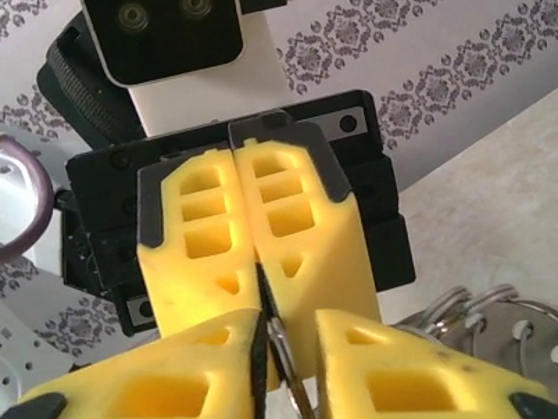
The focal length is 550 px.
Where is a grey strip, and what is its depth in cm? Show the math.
Position in the image: (447, 82)
Endpoints: (485, 31), (510, 69)
Size in pixels = sqrt((510 - 485)^2 + (69 - 31)^2) = 45 px
Real size: about 6.3 cm
Depth = focal length * real size / size in pixels = 550 * 6.3 / 45 = 77.0 cm
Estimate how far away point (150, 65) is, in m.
0.16
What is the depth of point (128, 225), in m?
0.17
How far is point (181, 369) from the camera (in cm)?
7.1
